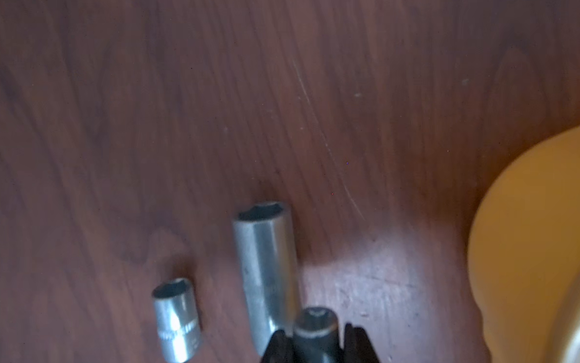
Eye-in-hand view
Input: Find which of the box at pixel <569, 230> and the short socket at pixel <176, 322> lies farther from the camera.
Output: the short socket
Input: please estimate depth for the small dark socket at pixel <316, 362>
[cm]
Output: 8.8 cm
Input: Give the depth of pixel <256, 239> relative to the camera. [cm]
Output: 11.2 cm
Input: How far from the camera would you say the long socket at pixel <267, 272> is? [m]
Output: 0.114 m
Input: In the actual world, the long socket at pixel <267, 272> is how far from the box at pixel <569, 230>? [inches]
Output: 3.3 in
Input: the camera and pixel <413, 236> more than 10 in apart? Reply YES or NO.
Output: NO
